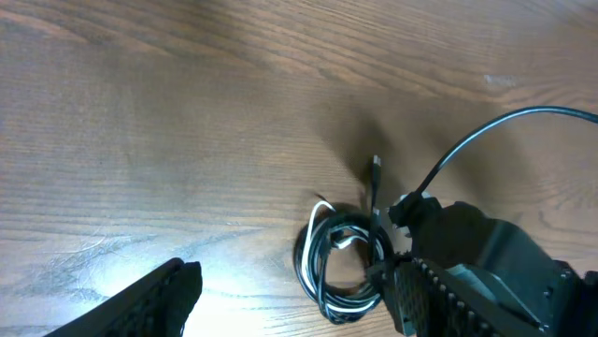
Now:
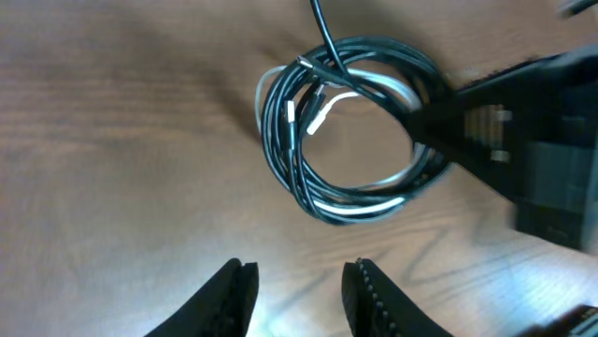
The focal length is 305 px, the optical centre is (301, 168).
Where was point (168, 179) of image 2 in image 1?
[224, 101]
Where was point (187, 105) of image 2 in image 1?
[254, 39]
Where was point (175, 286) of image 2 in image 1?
[209, 198]
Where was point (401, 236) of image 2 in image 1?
hidden
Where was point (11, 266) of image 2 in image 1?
[78, 139]
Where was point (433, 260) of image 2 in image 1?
hidden
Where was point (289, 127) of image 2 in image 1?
moved
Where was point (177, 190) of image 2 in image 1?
[230, 113]
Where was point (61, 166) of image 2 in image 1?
[134, 62]
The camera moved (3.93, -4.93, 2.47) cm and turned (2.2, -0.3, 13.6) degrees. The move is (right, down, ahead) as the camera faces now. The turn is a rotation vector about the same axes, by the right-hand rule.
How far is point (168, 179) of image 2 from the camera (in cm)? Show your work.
Same point in image 1: (224, 101)
Lens distortion: small
Corrected for the turn = (224, 101) rotated by (-2.2, 0.3, -13.6) degrees = (214, 133)
Parallax in x = 214 − 168 = 46 px
Pixels from centre = 214 − 301 = -87 px
Depth = (focal length × move right − pixels from centre × move ahead) ÷ parallax = (305 × 3.93 − (-87) × 2.47) ÷ 46 = (1198.65 − (-214.89)) ÷ 46 = 1413.54 ÷ 46 = 30.7 cm
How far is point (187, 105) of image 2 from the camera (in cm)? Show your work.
Same point in image 1: (254, 39)
Lens distortion: small
Corrected for the turn = (254, 39) rotated by (-2.2, 0.3, -13.6) degrees = (229, 67)
Parallax in x = 229 − 187 = 42 px
Pixels from centre = 229 − 301 = -72 px
Depth = (focal length × move right − pixels from centre × move ahead) ÷ parallax = (305 × 3.93 − (-72) × 2.47) ÷ 42 = (1198.65 − (-177.84)) ÷ 42 = 1376.49 ÷ 42 = 32.8 cm
